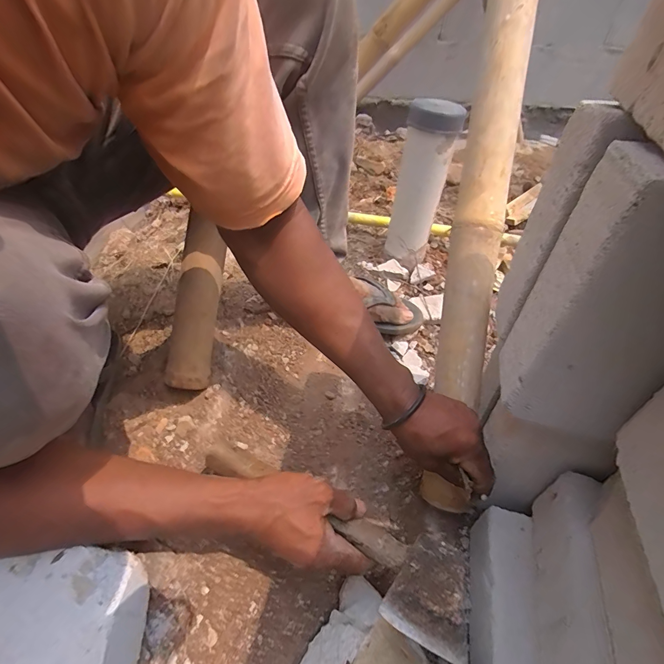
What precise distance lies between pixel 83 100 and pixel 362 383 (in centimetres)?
29.9

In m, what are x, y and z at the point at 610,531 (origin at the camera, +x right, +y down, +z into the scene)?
(0.210, 0.150, 0.265)

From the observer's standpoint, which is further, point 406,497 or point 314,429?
point 314,429

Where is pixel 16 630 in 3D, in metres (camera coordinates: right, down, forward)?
(-0.213, 0.201, 0.237)

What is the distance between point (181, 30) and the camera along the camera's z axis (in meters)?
0.174

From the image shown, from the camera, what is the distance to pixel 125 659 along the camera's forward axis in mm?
259

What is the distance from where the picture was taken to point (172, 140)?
22.7cm

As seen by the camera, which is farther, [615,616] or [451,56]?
[451,56]

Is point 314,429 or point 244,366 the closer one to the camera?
point 314,429

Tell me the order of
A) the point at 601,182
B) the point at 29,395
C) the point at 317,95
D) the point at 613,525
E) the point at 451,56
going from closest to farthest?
the point at 29,395 < the point at 601,182 < the point at 613,525 < the point at 317,95 < the point at 451,56

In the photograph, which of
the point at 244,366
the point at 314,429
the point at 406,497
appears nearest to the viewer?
the point at 406,497

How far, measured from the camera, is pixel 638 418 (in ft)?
0.775

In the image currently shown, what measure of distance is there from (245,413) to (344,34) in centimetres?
45.1

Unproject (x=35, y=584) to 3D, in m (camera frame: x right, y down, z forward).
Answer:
(-0.214, 0.182, 0.254)

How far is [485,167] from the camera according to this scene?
0.392m

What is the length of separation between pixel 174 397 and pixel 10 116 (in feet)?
1.302

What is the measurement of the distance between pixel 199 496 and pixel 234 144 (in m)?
0.270

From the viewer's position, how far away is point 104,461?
0.289 meters

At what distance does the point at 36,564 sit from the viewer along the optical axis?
26.0 cm

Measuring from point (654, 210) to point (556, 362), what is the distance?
115 millimetres

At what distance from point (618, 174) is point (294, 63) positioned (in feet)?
0.881

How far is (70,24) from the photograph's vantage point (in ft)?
0.515

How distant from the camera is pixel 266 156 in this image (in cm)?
25.7
